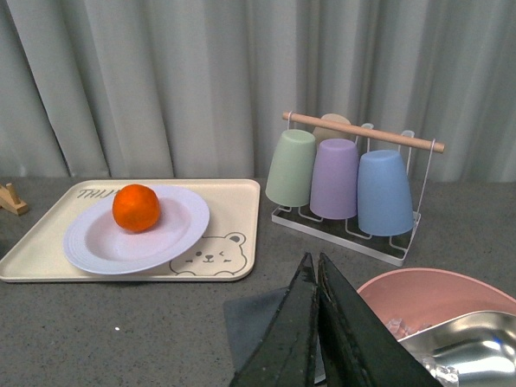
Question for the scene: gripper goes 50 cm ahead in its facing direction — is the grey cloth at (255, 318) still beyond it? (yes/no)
No.
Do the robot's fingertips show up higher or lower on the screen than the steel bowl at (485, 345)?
Higher.
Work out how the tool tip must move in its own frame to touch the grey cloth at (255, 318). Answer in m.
Left by 0.036 m, then down by 0.292 m, then forward by 0.213 m.
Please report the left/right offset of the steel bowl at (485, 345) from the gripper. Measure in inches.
Right by 7.3 in.
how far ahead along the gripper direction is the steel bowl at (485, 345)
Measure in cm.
12.5 cm.
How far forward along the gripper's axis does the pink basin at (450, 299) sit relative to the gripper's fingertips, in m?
0.187 m.
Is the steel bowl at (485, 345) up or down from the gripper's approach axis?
Down.
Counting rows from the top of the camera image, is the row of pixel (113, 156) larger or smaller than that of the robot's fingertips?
Smaller.
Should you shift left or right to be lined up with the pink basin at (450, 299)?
Right.
